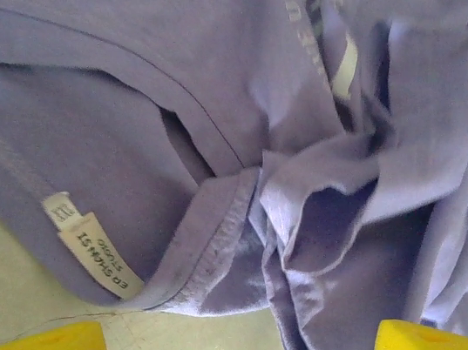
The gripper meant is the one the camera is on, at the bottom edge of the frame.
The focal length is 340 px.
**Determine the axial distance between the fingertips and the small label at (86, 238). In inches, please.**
2.0 inches

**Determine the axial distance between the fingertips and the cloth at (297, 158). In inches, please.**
3.1 inches

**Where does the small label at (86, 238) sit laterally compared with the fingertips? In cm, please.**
6.1 centimeters left

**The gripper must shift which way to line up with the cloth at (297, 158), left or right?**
right

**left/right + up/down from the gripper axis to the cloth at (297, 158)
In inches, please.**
1.0 inches right, 1.0 inches up

